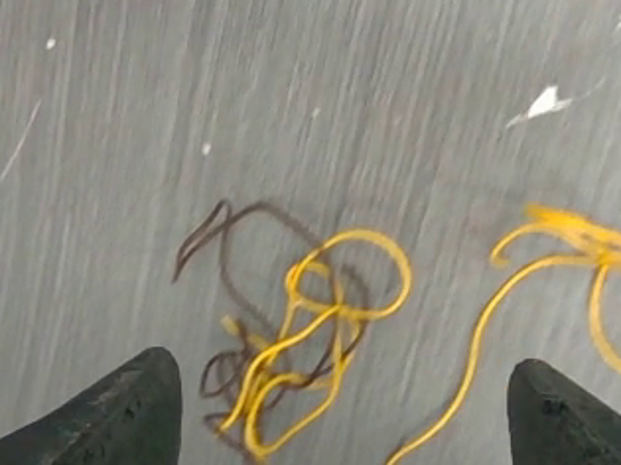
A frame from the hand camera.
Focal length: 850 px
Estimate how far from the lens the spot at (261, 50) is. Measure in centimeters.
The spot at (261, 50) is at a depth of 31.8 cm.
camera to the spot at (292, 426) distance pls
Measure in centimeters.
The distance from the camera to the spot at (292, 426) is 35.0 cm.
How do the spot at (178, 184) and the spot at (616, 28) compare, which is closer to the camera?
In the depth comparison of the spot at (178, 184) and the spot at (616, 28), the closer one is the spot at (616, 28).
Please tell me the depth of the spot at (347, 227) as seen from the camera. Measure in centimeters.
The z-distance from the camera to the spot at (347, 227) is 32.5 cm.
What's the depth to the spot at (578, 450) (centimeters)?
The camera is separated from the spot at (578, 450) by 9.8 cm.
